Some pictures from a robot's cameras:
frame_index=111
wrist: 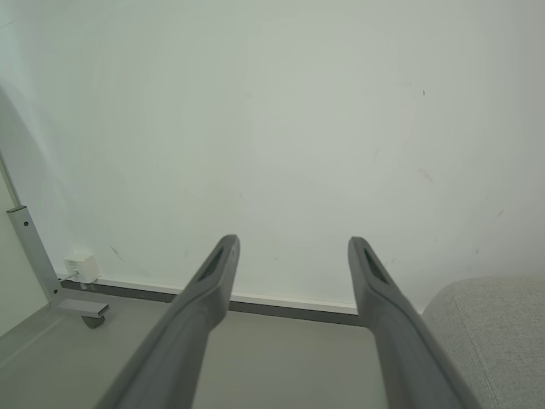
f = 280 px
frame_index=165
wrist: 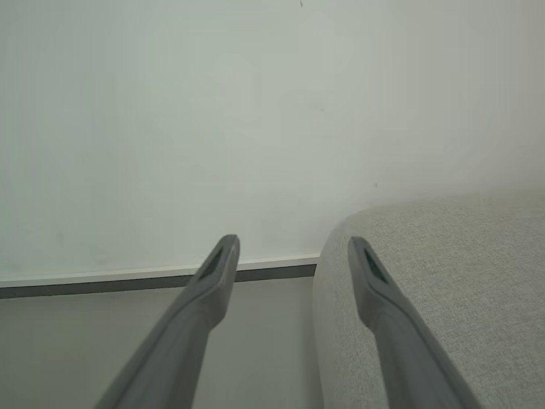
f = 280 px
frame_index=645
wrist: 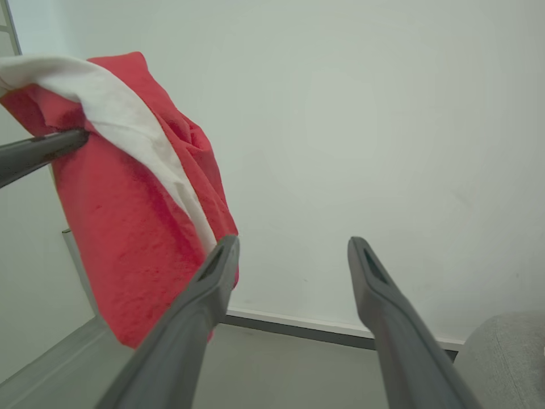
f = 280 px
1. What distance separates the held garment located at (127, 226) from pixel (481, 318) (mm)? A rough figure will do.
728 millimetres
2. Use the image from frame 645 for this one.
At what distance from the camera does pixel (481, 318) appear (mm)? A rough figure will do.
568 millimetres
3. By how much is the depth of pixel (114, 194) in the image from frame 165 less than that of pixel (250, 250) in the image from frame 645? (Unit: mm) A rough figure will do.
148 millimetres
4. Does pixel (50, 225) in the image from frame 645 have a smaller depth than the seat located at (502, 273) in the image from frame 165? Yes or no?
No
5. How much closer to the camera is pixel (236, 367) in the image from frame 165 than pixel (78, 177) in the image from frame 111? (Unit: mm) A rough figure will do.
323 millimetres
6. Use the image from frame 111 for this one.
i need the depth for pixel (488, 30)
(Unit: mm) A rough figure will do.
452 millimetres
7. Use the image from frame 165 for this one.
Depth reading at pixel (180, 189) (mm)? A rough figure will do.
618 millimetres
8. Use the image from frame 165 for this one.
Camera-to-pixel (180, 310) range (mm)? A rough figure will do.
76 millimetres
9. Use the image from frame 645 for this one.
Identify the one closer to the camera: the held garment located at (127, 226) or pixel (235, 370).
The held garment located at (127, 226)
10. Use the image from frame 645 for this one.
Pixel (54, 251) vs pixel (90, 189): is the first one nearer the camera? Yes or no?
No
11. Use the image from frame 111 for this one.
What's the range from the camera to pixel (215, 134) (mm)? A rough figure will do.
676 millimetres
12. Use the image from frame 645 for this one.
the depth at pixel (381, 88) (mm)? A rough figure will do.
535 millimetres
